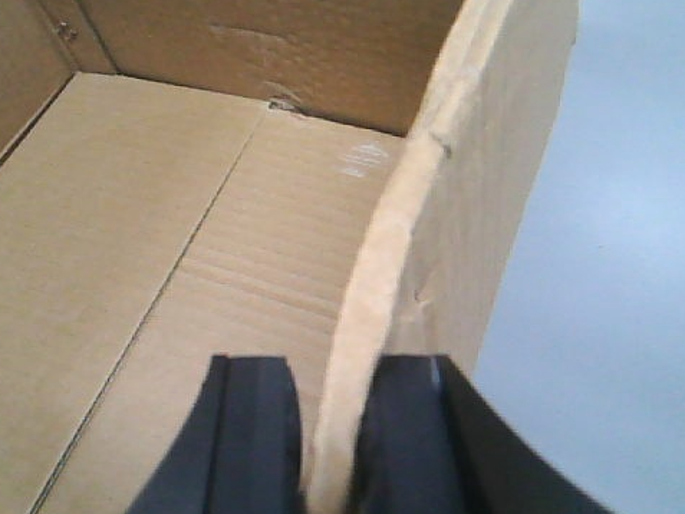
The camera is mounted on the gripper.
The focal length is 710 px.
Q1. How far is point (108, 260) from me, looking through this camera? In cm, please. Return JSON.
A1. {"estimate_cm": 34.4}

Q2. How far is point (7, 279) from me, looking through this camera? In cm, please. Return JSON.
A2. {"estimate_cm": 35.1}

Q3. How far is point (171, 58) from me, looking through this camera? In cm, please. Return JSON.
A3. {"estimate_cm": 37.7}

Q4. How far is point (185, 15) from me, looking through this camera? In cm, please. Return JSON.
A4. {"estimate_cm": 35.8}

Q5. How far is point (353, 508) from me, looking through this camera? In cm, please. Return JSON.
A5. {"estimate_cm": 9.4}

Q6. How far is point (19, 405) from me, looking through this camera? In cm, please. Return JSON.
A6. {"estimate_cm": 31.1}

